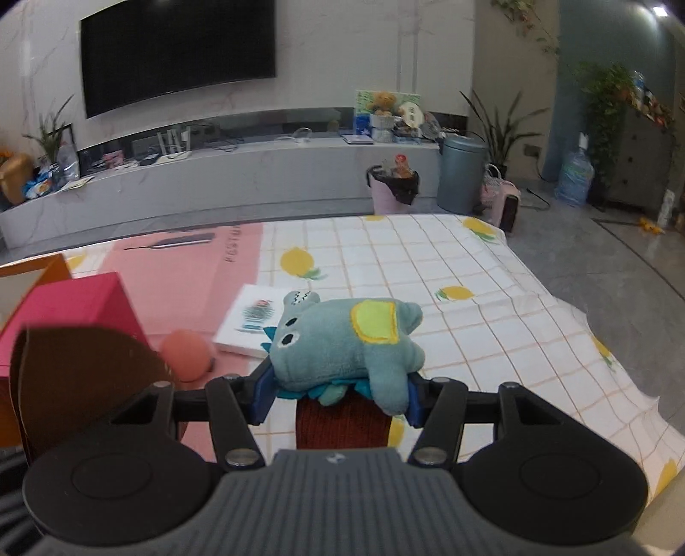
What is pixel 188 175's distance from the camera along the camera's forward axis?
4.813 feet

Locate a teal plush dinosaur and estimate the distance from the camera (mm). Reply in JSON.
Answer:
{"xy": [343, 342], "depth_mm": 117}

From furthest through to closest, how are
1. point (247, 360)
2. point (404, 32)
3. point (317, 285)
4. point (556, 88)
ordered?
point (556, 88) → point (404, 32) → point (317, 285) → point (247, 360)

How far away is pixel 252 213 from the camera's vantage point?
5.078 ft

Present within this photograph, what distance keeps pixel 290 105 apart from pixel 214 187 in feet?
2.031

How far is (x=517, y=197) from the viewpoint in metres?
1.275

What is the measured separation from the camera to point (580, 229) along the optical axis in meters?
1.549

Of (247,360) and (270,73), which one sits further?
(270,73)

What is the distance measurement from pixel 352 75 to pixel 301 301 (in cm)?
180.5

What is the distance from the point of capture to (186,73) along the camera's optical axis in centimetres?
126.9

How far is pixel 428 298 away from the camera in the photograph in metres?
0.381

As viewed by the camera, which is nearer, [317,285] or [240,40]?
[317,285]

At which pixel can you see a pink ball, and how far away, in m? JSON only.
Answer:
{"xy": [186, 355], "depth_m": 0.264}

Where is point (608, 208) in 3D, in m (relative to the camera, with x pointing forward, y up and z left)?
(1.926, 0.661, -2.268)

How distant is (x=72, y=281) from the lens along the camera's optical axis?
0.208 meters

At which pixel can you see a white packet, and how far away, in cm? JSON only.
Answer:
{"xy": [253, 321], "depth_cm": 32.5}

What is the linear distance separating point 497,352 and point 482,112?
1968 millimetres

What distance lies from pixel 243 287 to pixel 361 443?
29.5 cm

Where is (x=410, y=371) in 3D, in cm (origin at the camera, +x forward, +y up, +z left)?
(11.4, -3.1, -2.6)

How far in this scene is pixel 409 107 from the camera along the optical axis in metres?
1.588
